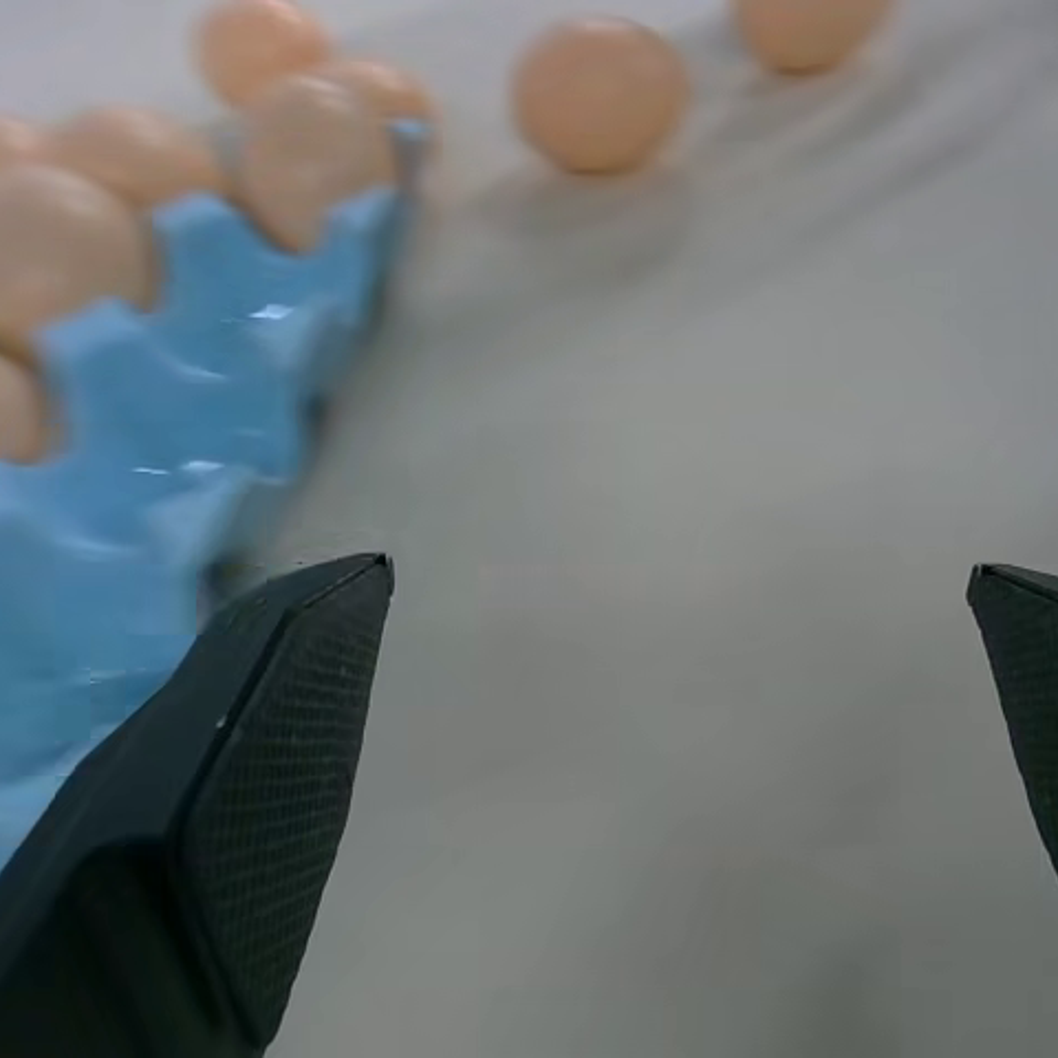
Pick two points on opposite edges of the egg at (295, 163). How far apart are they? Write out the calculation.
Actual size ≈ 4.0 cm
Edge pixels: (242, 205), (366, 109)
Size in pixels = √((366 - 242)² + (205 - 109)²) = 157 px
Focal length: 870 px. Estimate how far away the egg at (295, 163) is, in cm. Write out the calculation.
Depth = focal length × actual size / size in pixels = 870 × 4.0 / 157 = 22.2 cm
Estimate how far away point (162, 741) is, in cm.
6.1
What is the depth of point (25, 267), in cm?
18.8
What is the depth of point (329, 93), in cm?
21.6
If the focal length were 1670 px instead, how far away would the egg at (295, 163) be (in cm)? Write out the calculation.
Depth = focal length × actual size / size in pixels = 1670 × 4.0 / 157 = 42.5 cm
